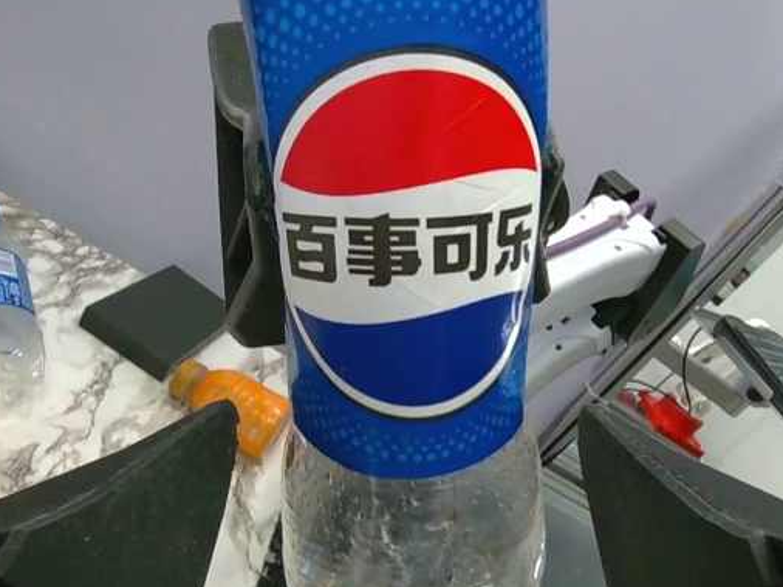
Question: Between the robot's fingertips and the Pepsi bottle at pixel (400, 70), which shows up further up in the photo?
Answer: the Pepsi bottle at pixel (400, 70)

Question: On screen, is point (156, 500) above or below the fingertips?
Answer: below

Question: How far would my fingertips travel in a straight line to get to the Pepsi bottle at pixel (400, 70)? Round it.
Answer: roughly 9 cm

